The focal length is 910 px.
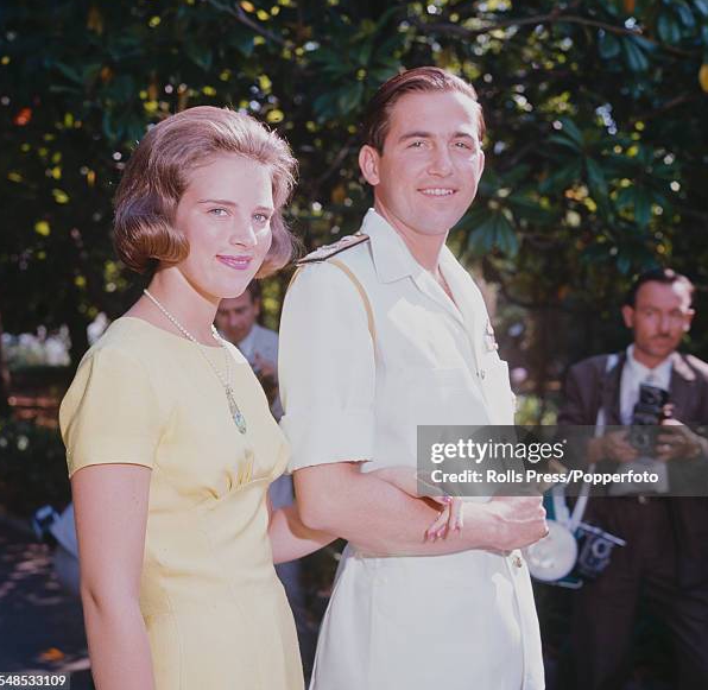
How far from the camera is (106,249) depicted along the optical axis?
7.24 metres

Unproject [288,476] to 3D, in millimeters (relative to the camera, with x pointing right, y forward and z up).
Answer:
(-363, 5005, -726)

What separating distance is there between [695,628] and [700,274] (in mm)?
3139

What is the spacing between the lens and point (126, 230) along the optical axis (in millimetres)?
1790

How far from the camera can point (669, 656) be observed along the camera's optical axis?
16.9ft

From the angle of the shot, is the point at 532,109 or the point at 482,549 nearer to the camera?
the point at 482,549

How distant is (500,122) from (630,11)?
62.8 inches

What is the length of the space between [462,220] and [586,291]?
4.22 m

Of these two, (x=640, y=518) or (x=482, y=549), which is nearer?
(x=482, y=549)

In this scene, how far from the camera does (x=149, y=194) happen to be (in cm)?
179

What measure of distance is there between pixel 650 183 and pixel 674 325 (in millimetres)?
721

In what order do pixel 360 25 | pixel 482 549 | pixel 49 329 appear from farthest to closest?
1. pixel 49 329
2. pixel 360 25
3. pixel 482 549

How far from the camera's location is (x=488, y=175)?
13.5 ft

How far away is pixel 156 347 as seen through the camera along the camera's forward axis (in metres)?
1.71

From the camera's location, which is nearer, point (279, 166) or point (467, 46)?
point (279, 166)

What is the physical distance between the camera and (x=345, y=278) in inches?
75.2

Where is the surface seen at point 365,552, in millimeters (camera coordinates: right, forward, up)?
(24, 1934, -442)

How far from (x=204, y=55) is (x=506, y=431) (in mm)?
2721

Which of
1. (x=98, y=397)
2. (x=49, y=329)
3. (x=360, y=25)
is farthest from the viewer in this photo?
(x=49, y=329)

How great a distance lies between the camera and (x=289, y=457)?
75.9 inches

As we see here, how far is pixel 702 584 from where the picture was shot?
14.0 feet

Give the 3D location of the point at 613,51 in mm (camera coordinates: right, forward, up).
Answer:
(1187, 4156, 1342)

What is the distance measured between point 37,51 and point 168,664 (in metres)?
3.80
